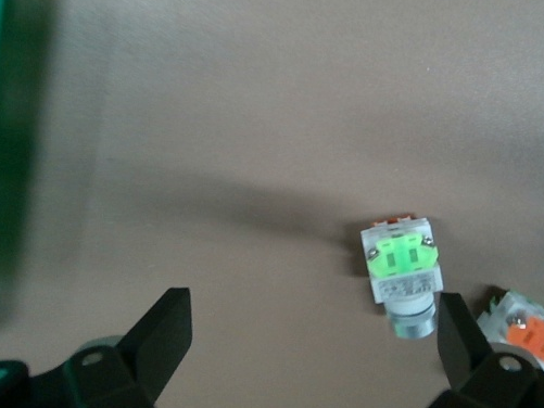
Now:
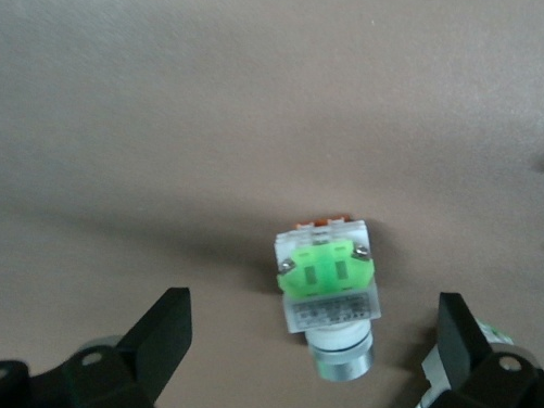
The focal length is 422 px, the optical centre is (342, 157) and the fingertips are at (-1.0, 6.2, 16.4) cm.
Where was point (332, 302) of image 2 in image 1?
[407, 279]
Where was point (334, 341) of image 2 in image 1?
[408, 308]
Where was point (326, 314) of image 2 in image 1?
[403, 288]
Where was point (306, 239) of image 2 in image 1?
[385, 233]
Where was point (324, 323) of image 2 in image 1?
[401, 295]
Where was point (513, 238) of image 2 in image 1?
[541, 227]
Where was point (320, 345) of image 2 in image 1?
[397, 312]
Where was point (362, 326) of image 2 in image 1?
[428, 296]
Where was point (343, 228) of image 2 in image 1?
[411, 224]
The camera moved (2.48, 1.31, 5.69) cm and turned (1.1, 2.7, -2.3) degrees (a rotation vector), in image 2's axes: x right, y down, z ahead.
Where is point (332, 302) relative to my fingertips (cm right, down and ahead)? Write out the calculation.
Same point in image 1: (407, 279)
Lens distortion: small
With the camera's turn undone = (407, 279) rotated by (-1.1, -2.7, 2.3) degrees = (382, 289)
Disparity in x = 382 - 332 = 50 px
Pixels from centre = 382 - 342 = 40 px
Depth = (focal length × move right - pixels from centre × move ahead) / disparity = (422 × 2.48 - 40 × 5.69) / 50 = (1046.56 - 227.6) / 50 = 818.96 / 50 = 16.4 cm
Right of the camera = (x - centre x) × depth / focal length = (332 - 342) × 16.4 / 422 = -0.4 cm
Down from the camera = (y - centre y) × depth / focal length = (302 - 157) × 16.4 / 422 = 5.6 cm
Offset = (right, down, depth) - fingertips = (-0.4, 5.6, 16.4) - (-1.0, 6.2, 16.4) = (0.6, -0.6, 0.0) cm
Between the fingers? yes
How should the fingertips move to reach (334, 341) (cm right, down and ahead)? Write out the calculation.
Same point in image 1: (408, 308)
Lens distortion: small
With the camera's turn undone = (408, 308) rotated by (-1.1, -2.7, 2.3) degrees = (382, 318)
Disparity in x = 382 - 334 = 48 px
Pixels from centre = 382 - 342 = 40 px
Depth = (focal length × move right - pixels from centre × move ahead) / disparity = (422 × 2.48 - 40 × 5.69) / 48 = (1046.56 - 227.6) / 48 = 818.96 / 48 = 17.1 cm
Right of the camera = (x - centre x) × depth / focal length = (334 - 342) × 17.1 / 422 = -0.3 cm
Down from the camera = (y - centre y) × depth / focal length = (341 - 157) × 17.1 / 422 = 7.5 cm
Offset = (right, down, depth) - fingertips = (-0.3, 7.5, 17.1) - (-1.0, 6.2, 16.4) = (0.7, 1.3, 0.7) cm
Between the fingers? maybe
